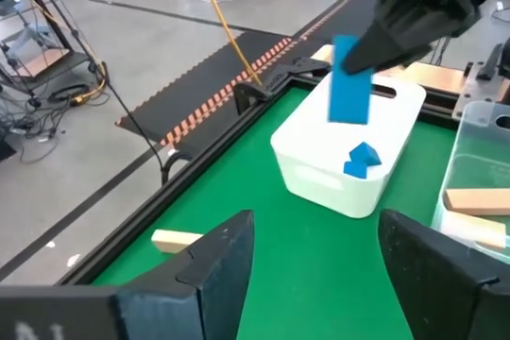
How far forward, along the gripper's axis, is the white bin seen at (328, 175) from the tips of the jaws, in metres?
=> 0.212 metres more.
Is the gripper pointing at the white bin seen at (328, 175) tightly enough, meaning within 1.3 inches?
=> No
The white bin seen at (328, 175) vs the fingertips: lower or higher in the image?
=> The white bin seen at (328, 175) is higher in the image.
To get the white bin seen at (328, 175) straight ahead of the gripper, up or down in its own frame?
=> You'd move down.
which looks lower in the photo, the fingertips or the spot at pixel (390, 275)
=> The spot at pixel (390, 275) is lower in the photo.
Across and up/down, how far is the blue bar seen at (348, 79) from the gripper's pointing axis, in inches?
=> Shift 1.3 inches to the right and 1.7 inches up.
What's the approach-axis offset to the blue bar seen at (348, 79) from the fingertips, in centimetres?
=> I'd say 13.3 centimetres.
